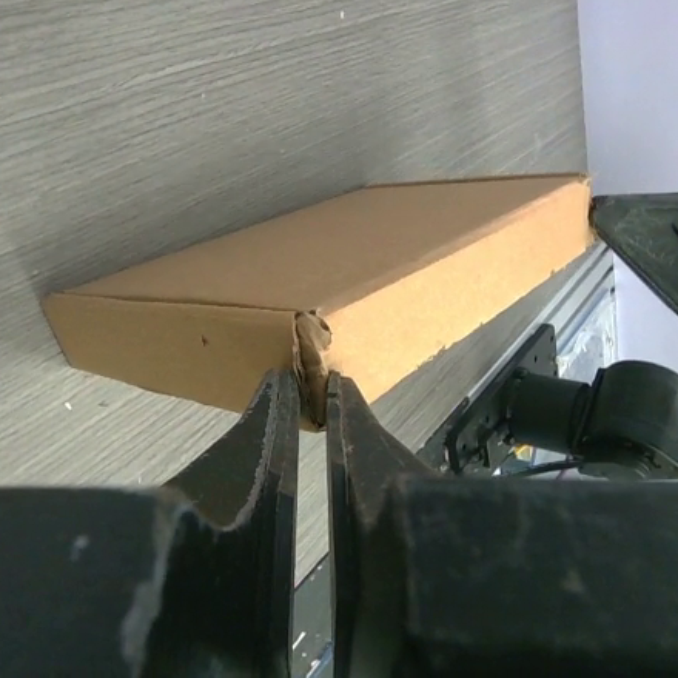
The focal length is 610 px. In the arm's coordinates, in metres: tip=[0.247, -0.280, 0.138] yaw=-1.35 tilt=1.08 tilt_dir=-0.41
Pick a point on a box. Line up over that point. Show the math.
Box: at (358, 284)
Spot straight below the gripper: (212, 367)
Gap right in the picture ~ 0.017 m
Gap up in the picture ~ 0.024 m
Picture right, in the arm's axes = (cos(yaw), sin(yaw)) = (cos(-1.35), sin(-1.35)) = (0.219, -0.976)
Picture up, in the arm's axes = (-sin(yaw), cos(yaw)) = (0.976, 0.219)
Move = gap right * picture right + gap up * picture up = 0.017 * (0.219, -0.976) + 0.024 * (0.976, 0.219) = (0.027, -0.011) m
Goal = tip + move = (0.247, -0.280) + (0.027, -0.011) = (0.274, -0.291) m
Distance to move = sqrt(0.027**2 + (-0.011)**2) = 0.029 m
Lined up to begin with (within 0.02 m)? 0.029 >= 0.02, so no
